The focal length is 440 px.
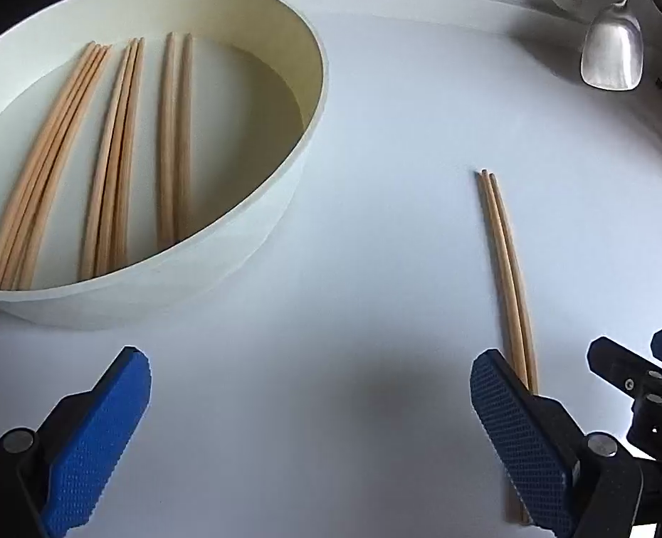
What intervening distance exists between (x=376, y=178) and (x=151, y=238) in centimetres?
15.4

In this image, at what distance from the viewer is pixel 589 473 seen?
0.066 metres

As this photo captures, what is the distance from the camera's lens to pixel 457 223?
0.283 metres

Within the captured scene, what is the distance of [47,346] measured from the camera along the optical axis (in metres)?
0.216

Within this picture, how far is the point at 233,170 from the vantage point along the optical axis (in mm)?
257

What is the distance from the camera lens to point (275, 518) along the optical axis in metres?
0.190

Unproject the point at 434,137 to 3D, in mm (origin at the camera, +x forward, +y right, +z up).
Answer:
(320, 81, 100)

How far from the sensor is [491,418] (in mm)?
101

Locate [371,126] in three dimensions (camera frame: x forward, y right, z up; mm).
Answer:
(319, 32, 108)

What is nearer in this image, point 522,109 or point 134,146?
point 134,146

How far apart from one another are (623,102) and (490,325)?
0.346m

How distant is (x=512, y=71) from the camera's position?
0.380m

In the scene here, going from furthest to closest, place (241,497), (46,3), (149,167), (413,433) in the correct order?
(46,3) > (149,167) > (413,433) > (241,497)

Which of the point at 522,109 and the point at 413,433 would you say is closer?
the point at 413,433

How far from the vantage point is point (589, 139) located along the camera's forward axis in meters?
0.343

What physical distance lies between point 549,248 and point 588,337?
0.226ft

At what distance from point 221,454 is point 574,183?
0.321 meters

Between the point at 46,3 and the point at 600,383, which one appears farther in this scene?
the point at 46,3

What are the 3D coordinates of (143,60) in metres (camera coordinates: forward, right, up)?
(0.304, -0.153, 0.168)

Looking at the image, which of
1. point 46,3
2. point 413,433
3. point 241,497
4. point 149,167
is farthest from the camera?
point 46,3

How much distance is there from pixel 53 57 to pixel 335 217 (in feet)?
0.926

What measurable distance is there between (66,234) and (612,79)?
0.515 m

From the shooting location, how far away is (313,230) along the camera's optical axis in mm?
271
